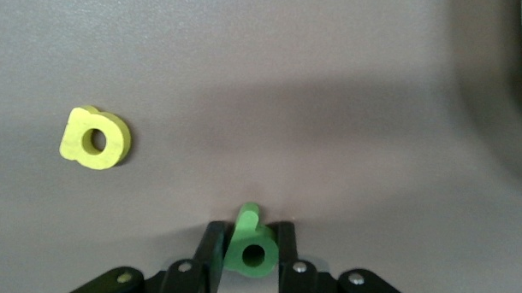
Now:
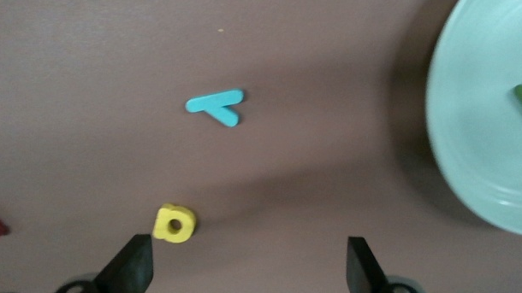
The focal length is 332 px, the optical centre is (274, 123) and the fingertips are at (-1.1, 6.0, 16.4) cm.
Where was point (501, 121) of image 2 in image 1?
out of view
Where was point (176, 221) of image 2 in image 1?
[99, 133]
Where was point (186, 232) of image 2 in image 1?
[113, 154]
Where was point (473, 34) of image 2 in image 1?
out of view
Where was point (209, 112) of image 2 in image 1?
out of view
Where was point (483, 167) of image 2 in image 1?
out of view
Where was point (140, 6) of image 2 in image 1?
out of view
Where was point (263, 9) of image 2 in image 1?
out of view
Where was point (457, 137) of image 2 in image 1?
out of view
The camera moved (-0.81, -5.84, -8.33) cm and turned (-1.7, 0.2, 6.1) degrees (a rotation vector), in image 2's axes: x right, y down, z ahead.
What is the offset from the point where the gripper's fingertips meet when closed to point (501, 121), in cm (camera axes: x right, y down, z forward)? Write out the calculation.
In image 1: out of view, so can't triangulate
Estimated depth ≈ 21.8 cm
Right of the camera ≈ 15.1 cm
Down from the camera ≈ -0.1 cm
From the fingertips = (right, down, depth) - fingertips = (15.1, -0.1, 21.8) - (-1.1, 6.0, 16.4) = (16.2, -6.1, 5.4) cm
If I closed now, would that point be between the fingertips? no
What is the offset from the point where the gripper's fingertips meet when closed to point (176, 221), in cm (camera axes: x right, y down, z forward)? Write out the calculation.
In image 1: (99, 133)
Lens distortion: small
Without the rotation = (99, 133) rotated by (1.7, -0.2, -6.1) degrees = (99, 142)
Parallax in y = 142 - 221 = -79 px
Pixels from centre = 142 - 123 = 19 px
Depth = (focal length * move down - pixels from centre * move ahead) / parallax = (332 * (-5.84) - 19 * (-8.33)) / (-79) = (-1938.88 - (-158.27)) / (-79) = -1780.61 / (-79) = 22.5 cm
Right of the camera = (x - centre x) * depth / focal length = (176 - 274) * 22.5 / 332 = -6.6 cm
Down from the camera = (y - centre y) * depth / focal length = (221 - 123) * 22.5 / 332 = 6.6 cm
From the fingertips = (right, down, depth) - fingertips = (-6.6, 6.6, 22.5) - (-1.1, 6.0, 16.4) = (-5.5, 0.6, 6.1) cm
If I closed now, would that point be between the fingertips? no
